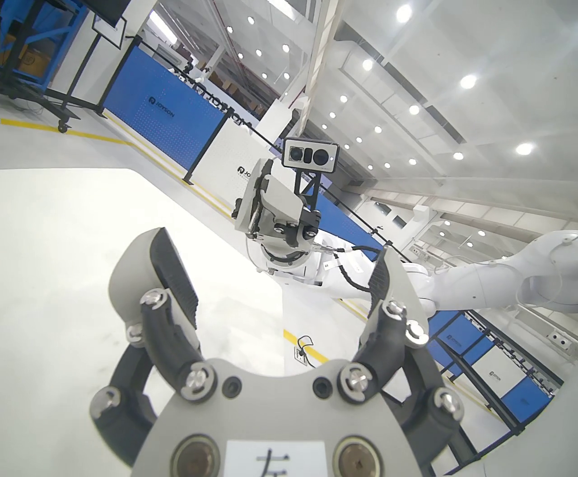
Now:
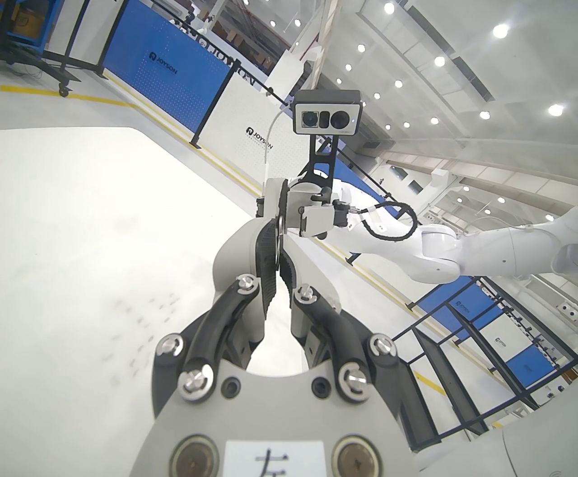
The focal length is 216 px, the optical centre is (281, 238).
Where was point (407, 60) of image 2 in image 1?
[384, 109]
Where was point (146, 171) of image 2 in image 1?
[139, 209]
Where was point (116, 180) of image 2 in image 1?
[110, 219]
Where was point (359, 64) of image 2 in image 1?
[342, 112]
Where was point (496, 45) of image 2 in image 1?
[465, 94]
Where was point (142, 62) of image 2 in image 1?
[141, 104]
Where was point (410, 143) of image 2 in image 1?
[391, 182]
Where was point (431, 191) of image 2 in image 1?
[415, 226]
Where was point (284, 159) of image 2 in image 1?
hidden
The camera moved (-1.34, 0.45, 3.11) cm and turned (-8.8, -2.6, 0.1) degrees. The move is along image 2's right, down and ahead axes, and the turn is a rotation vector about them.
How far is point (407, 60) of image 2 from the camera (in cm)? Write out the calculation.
In image 1: (384, 109)
Lens distortion: too large to triangulate
Depth by eye ~ 409.1 cm
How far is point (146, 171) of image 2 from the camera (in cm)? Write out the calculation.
In image 1: (139, 209)
Lens distortion: small
Without the rotation = (139, 209) rotated by (8.8, 2.6, -0.1) degrees = (148, 176)
Parallax in y = 176 - 171 = 5 px, too small to triangulate
Depth by eye ~ 45.4 cm
